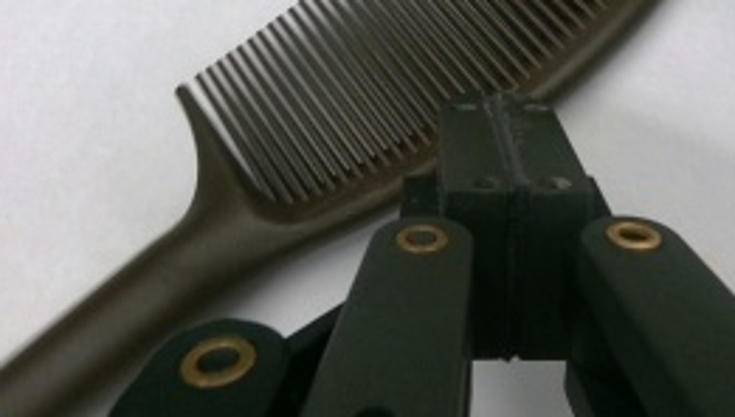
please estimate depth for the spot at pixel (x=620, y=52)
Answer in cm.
It's 10.6 centimetres away.

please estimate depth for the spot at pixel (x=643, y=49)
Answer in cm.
The depth is 10.4 centimetres.

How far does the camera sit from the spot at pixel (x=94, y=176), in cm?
I'd say 14.8 centimetres.

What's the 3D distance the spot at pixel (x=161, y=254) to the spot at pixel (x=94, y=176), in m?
approx 0.029 metres

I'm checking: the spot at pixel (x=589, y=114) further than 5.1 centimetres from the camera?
yes

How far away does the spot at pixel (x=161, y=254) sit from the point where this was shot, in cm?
Maybe 13.4 centimetres.

